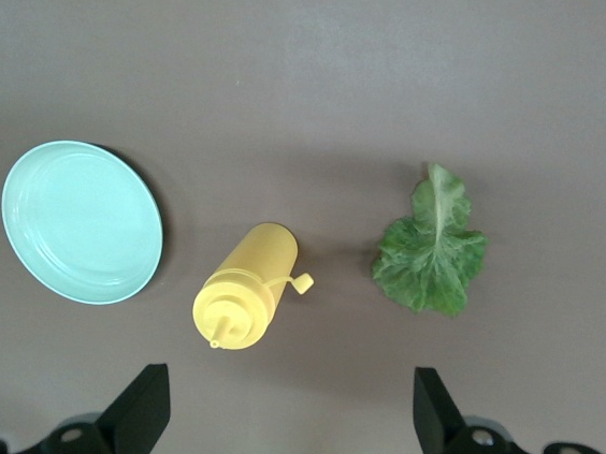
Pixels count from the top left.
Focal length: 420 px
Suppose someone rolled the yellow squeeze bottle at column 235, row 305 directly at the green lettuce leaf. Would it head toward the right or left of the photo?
Right
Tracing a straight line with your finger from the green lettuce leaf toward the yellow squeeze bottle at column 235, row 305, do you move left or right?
Left
